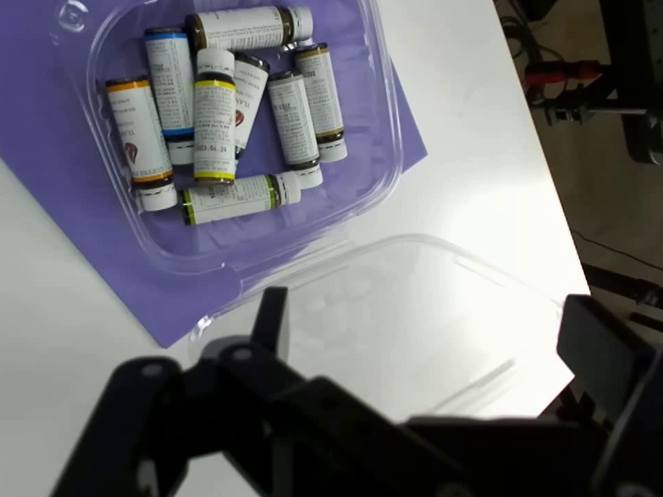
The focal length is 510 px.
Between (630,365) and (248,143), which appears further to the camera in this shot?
(248,143)

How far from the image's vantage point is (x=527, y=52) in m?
1.417

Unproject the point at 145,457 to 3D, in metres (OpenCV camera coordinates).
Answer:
(-0.031, 0.035, 0.084)

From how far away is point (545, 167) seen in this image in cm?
50.3

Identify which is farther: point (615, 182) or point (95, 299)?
point (615, 182)

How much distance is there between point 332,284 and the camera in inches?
16.46

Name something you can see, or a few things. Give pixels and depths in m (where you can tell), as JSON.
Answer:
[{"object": "clear container", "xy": [364, 155]}, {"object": "small bottles", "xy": [214, 131], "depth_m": 0.298}]

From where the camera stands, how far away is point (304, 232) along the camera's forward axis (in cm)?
39.1

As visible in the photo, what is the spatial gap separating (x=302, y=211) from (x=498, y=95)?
213 mm

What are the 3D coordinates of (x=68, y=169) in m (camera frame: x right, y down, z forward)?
(-0.159, -0.048, 0.306)

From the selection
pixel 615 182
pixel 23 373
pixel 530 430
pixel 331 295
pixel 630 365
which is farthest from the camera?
pixel 615 182

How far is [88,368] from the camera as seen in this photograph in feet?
1.127

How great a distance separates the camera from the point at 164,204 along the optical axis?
0.316 meters

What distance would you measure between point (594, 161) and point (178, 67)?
1746 millimetres

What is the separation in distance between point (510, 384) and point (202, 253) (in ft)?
1.262

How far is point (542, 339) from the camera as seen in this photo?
0.568 metres

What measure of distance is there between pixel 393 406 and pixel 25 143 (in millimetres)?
371

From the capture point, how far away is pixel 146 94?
0.970 ft
